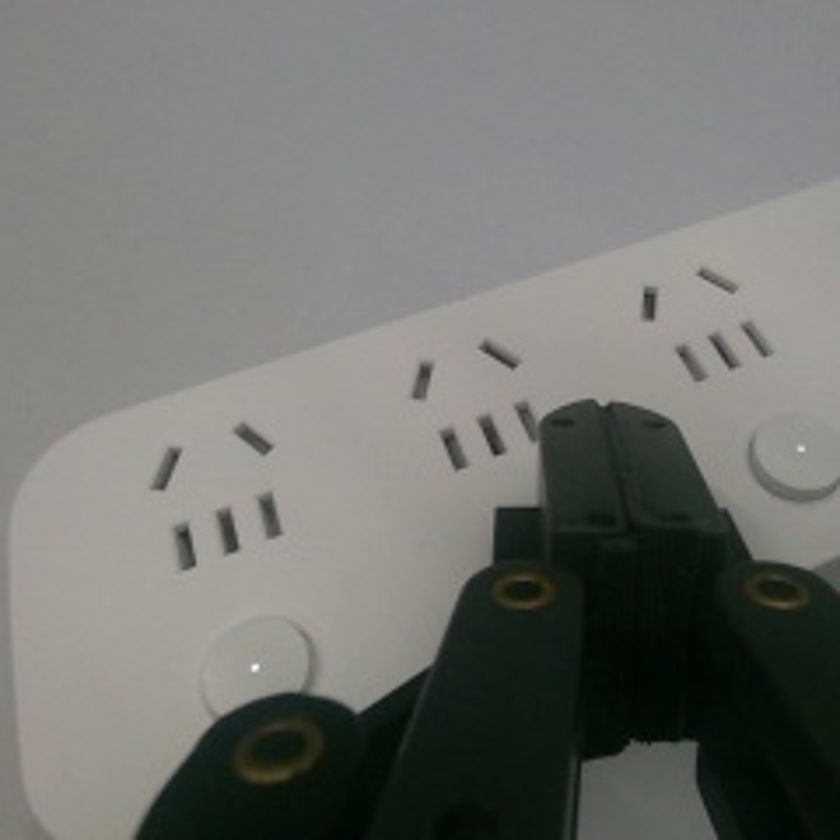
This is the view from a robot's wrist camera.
Looking at this photo, what's the depth of the round switch button? Reply in plain English. About 4.6 inches.
Tell me the width of the round switch button in the real world. Reply in plain English. Something like 0.6 inches.
